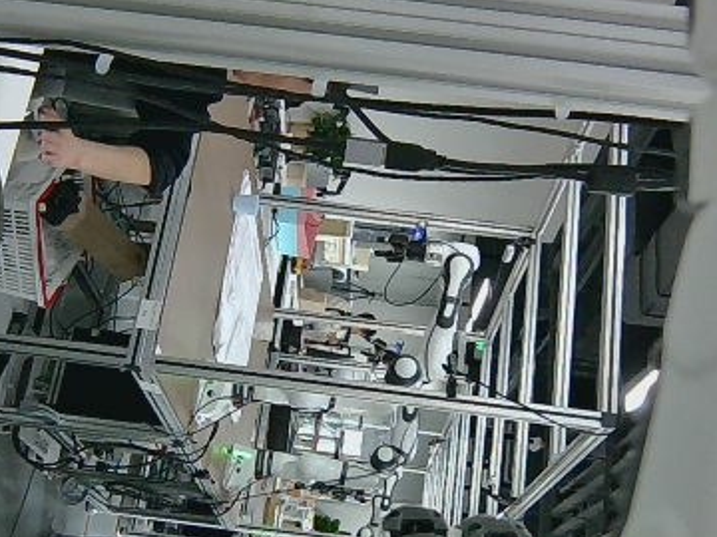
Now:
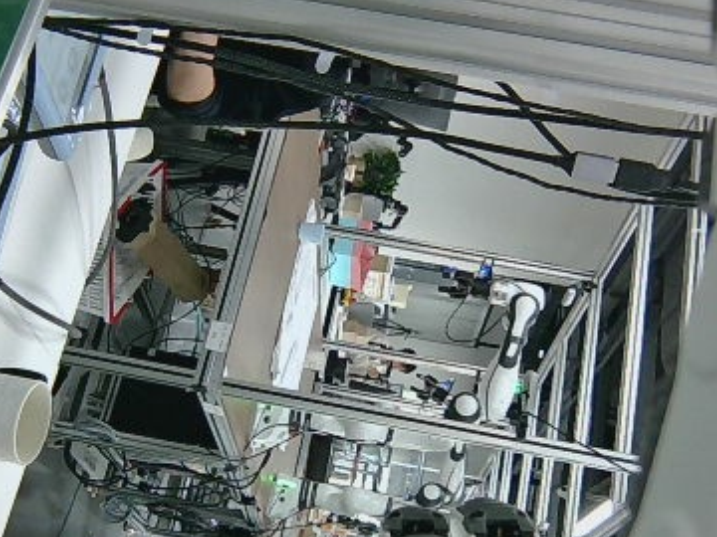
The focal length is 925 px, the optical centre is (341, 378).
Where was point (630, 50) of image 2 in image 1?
[383, 38]
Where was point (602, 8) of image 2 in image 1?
out of view
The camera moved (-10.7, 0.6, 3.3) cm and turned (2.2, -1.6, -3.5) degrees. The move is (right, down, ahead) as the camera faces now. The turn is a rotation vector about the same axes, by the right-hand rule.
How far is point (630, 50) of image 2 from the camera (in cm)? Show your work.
Same point in image 1: (383, 38)
Lens distortion: small
Corrected for the turn = (383, 38) rotated by (-2.2, 1.6, 3.5) degrees = (428, 81)
Parallax in x = 428 - 630 = -202 px
Pixels from centre = 428 - 341 = 87 px
Depth = (focal length * move right - pixels from centre * move ahead) / parallax = (925 * (-10.7) - 87 * 3.3) / (-202) = (-9897.5 - 287.1) / (-202) = -10184.6 / (-202) = 50.4 cm
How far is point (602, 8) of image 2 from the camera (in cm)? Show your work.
Same point in image 1: out of view, so can't triangulate
Depth by eye ~ 49.9 cm
